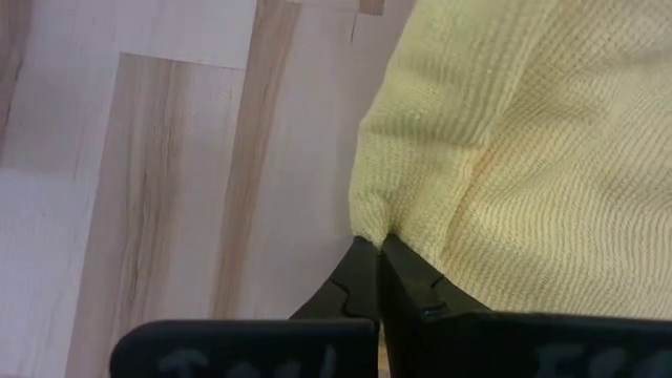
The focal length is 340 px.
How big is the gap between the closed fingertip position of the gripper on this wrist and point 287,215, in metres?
0.028

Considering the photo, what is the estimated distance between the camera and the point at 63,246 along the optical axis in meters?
0.101

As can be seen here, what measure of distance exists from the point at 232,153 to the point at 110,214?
41 millimetres

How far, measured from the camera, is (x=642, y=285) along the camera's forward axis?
0.347 feet

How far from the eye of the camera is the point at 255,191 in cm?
10.4

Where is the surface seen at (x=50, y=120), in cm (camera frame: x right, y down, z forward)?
(-8.4, -2.1, 10.0)

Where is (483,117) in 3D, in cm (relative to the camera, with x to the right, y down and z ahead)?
(4.3, -2.1, 9.9)

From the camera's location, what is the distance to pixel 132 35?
0.100m

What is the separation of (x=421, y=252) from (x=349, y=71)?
5.9cm

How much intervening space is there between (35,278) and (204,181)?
0.189 ft

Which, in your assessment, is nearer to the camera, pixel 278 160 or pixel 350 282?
pixel 350 282

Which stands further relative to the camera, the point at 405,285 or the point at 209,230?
the point at 209,230

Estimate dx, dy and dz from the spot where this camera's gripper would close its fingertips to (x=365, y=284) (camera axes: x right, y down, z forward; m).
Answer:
(-0.004, 0.001, -0.037)

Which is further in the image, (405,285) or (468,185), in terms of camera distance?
(468,185)

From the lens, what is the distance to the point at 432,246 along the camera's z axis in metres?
0.102

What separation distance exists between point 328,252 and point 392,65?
0.196ft

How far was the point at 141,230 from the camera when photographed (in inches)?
4.04

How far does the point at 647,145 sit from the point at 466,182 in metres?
0.058

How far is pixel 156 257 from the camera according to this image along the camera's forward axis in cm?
10.3

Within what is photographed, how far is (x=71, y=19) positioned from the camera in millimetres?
99

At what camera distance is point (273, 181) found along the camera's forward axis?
10.4 cm

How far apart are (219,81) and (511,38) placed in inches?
3.35

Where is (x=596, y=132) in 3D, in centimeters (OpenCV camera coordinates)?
(8.2, -1.8, 10.5)

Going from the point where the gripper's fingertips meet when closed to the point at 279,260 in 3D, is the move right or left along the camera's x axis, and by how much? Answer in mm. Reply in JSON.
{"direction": "left", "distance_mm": 27}
